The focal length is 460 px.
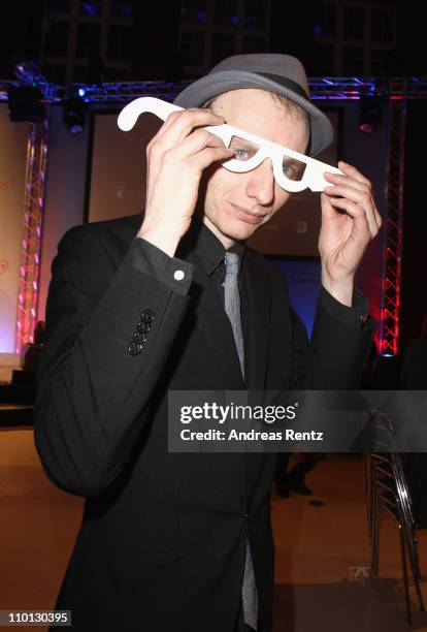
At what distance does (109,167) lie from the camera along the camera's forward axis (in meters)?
9.95

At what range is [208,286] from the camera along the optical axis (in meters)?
1.19

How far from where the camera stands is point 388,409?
443 cm

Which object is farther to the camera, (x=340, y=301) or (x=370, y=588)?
(x=370, y=588)

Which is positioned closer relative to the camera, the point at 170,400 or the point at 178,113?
the point at 178,113

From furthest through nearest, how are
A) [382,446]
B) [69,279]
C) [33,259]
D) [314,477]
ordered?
1. [33,259]
2. [314,477]
3. [382,446]
4. [69,279]

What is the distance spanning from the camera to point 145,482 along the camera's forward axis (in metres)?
1.09

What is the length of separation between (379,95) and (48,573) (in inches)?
353

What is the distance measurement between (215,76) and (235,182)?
299mm

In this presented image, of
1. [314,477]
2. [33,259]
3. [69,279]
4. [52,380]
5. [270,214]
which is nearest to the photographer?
[52,380]

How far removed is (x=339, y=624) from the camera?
292 cm

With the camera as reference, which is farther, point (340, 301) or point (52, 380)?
point (340, 301)

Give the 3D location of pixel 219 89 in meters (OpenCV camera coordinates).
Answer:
(0.02, -0.60, 1.23)

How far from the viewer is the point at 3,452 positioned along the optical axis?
5.99 m

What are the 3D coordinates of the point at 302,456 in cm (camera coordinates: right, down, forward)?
(100, 157, 518)

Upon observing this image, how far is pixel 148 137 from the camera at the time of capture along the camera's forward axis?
371 inches

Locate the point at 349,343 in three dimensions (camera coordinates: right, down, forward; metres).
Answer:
(0.38, 0.08, 1.31)

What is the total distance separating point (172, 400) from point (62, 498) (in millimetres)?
4039

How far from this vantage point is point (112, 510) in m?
1.10

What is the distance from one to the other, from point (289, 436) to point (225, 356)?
1.37 ft

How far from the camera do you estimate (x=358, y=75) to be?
496 inches

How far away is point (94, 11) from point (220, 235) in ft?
45.9

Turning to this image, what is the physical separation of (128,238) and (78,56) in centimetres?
1351
